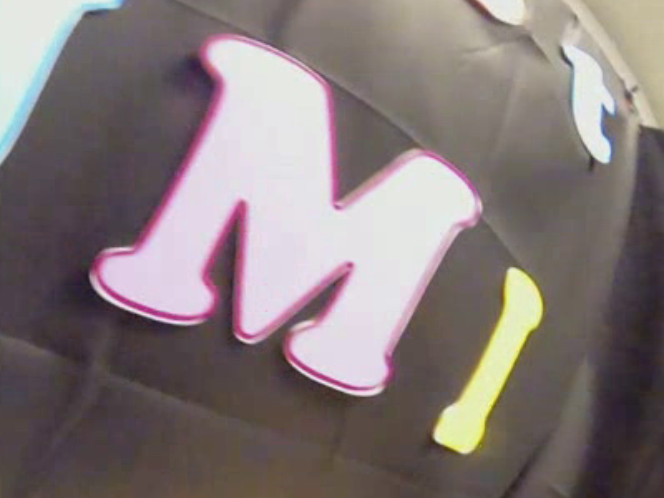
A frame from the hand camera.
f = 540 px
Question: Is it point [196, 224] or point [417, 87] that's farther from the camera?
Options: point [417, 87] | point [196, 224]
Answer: point [417, 87]

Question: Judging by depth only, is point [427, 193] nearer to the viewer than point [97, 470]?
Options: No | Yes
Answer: No

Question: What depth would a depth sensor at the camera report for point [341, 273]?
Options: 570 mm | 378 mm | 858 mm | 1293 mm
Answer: 570 mm

